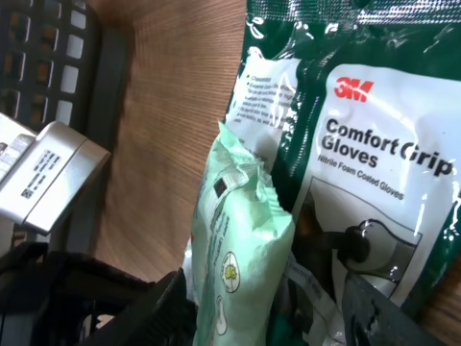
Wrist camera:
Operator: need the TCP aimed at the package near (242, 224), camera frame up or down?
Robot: up
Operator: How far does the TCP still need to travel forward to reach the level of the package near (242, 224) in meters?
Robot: 0.016
